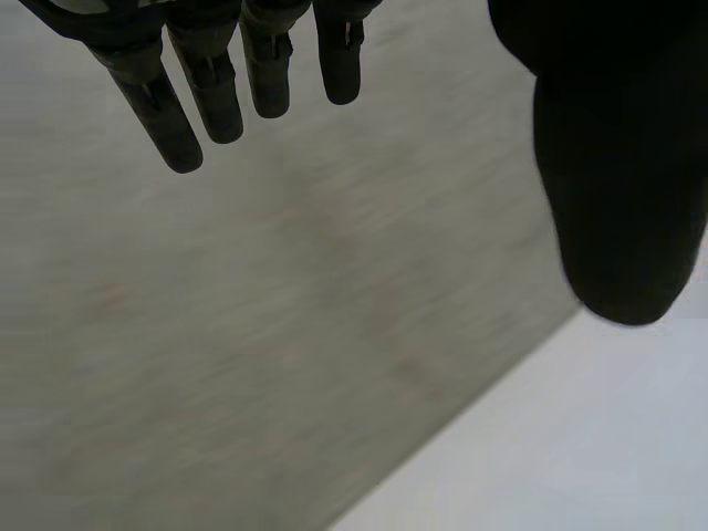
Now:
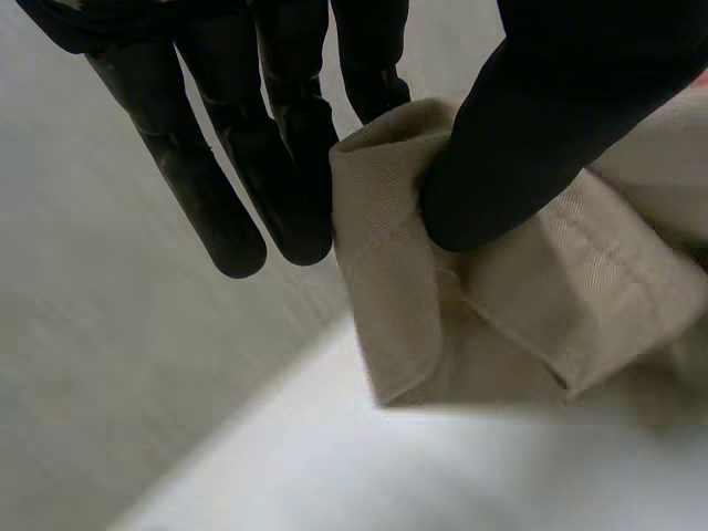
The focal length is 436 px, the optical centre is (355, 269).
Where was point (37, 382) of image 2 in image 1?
[194, 457]
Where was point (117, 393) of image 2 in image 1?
[254, 472]
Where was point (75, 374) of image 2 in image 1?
[223, 453]
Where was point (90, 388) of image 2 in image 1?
[233, 466]
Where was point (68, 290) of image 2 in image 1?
[224, 378]
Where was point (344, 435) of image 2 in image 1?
out of view
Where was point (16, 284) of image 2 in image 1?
[187, 372]
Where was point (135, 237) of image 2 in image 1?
[279, 333]
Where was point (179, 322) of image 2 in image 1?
[309, 411]
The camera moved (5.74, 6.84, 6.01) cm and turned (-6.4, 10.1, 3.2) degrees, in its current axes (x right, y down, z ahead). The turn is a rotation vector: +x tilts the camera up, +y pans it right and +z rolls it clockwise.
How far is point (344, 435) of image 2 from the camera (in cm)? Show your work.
Match in image 1: out of view, so can't triangulate
Estimated depth ≈ 38.4 cm
